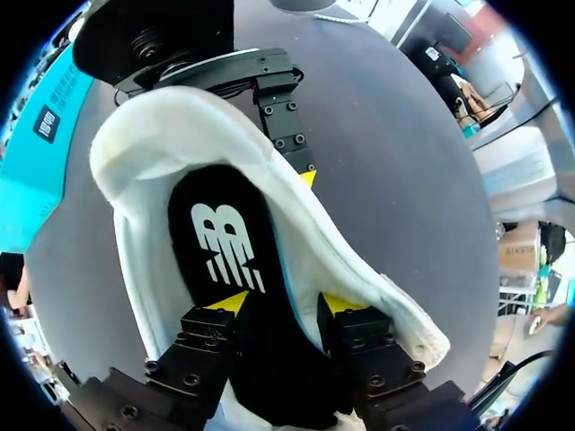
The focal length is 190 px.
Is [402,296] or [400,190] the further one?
[400,190]

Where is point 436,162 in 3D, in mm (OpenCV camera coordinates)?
(192, -74, 179)

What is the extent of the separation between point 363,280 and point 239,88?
0.116m

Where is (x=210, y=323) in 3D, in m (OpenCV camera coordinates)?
(-0.033, 0.046, 0.070)

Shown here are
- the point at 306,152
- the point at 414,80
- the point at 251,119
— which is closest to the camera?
the point at 306,152

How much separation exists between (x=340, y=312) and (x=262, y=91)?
4.59 inches

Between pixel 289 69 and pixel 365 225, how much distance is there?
131 mm

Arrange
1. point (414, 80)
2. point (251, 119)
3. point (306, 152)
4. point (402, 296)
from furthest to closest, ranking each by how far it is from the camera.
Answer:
point (414, 80), point (251, 119), point (306, 152), point (402, 296)

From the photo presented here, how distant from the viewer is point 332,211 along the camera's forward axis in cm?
15.2

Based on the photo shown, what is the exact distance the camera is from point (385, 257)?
0.497ft

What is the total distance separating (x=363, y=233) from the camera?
0.499 feet

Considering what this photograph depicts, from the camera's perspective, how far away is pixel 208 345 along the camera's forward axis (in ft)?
0.202

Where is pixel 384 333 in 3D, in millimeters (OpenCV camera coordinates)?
(43, 49, 63)

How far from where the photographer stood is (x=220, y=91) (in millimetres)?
78

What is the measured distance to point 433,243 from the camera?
16.0 centimetres

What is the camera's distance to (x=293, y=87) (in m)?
0.085

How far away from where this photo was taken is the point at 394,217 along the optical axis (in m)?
0.158

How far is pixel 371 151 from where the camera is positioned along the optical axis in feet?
0.545

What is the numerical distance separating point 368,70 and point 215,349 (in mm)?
333

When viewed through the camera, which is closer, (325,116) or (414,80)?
(325,116)

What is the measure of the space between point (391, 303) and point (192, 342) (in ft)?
0.301

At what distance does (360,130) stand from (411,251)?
132mm

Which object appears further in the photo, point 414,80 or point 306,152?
point 414,80
